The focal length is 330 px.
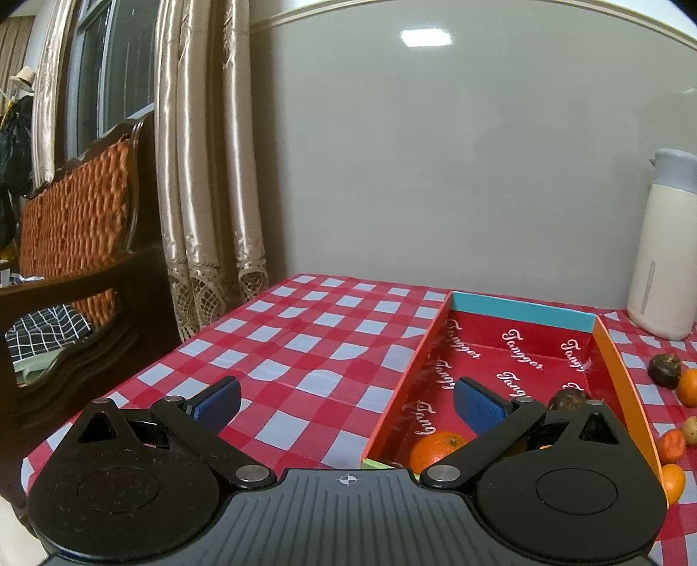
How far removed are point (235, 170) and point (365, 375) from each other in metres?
0.448

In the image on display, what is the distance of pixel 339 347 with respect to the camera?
0.346m

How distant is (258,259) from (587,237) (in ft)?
1.949

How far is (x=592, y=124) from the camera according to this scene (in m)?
0.350

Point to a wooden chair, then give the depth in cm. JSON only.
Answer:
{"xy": [79, 244], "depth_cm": 68.0}

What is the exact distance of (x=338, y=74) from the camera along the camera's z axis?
0.484 m

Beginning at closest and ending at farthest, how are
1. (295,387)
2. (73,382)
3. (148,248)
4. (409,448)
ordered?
1. (409,448)
2. (295,387)
3. (73,382)
4. (148,248)

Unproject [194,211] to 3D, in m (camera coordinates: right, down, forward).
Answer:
(-0.272, -0.158, 0.516)

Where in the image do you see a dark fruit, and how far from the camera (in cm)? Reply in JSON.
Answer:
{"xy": [566, 399], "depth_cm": 20.0}

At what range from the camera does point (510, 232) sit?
18.73 inches

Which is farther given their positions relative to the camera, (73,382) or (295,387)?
(73,382)

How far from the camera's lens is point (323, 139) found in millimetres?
542

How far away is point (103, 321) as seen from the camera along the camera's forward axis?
0.627 metres

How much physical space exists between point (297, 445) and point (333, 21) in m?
0.667

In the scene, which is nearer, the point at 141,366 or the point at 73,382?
the point at 73,382

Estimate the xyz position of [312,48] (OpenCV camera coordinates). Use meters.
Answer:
(-0.068, -0.478, 0.478)

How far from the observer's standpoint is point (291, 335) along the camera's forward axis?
1.219ft

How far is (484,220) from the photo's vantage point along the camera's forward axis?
0.486 metres

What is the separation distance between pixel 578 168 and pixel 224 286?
2.167ft
